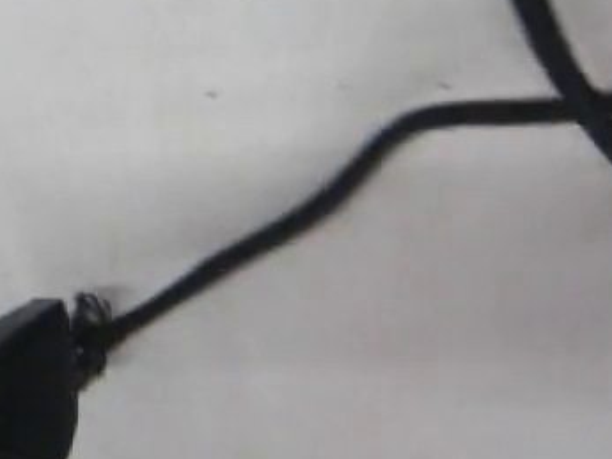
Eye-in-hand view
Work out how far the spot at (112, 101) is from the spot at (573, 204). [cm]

11.2 cm

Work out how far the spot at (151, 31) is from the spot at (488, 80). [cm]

7.8 cm

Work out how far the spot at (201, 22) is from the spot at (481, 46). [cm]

6.4 cm

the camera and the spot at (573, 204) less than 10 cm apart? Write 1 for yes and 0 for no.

0

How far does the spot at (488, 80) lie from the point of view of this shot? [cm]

19.1 cm

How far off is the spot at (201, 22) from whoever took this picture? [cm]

19.8 cm

